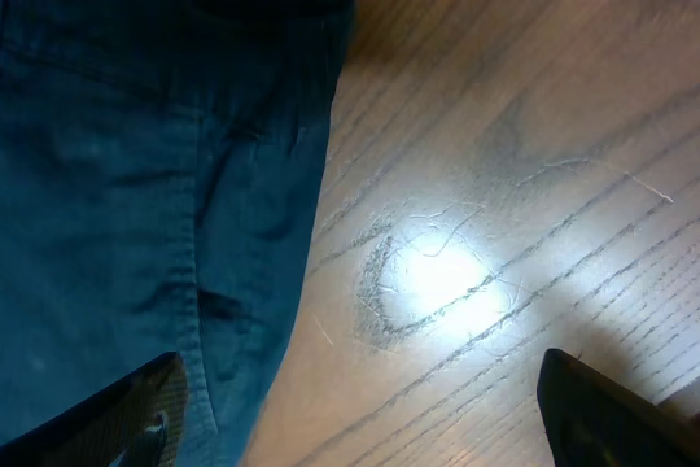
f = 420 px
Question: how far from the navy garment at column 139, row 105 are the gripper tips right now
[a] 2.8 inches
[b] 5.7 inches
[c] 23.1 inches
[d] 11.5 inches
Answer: b

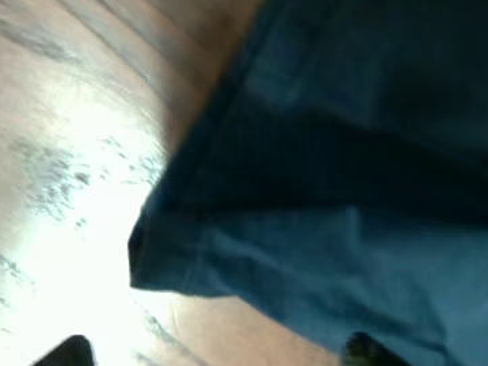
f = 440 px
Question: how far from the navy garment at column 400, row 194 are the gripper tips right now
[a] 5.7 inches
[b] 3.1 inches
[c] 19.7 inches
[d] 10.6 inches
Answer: b

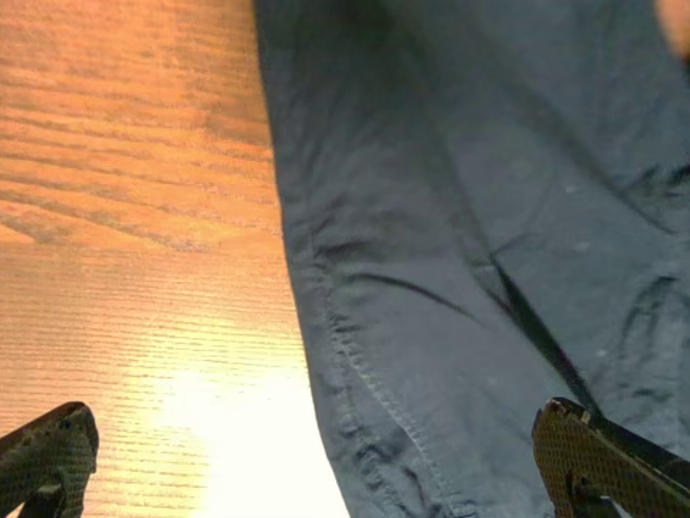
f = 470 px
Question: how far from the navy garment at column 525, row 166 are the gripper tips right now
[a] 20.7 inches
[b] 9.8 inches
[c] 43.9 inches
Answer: b

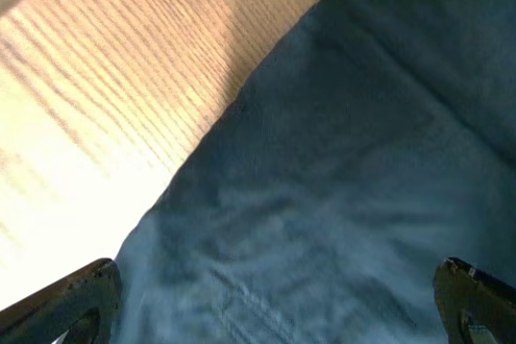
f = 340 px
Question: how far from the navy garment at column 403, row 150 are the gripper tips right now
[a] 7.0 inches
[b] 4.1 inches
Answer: b

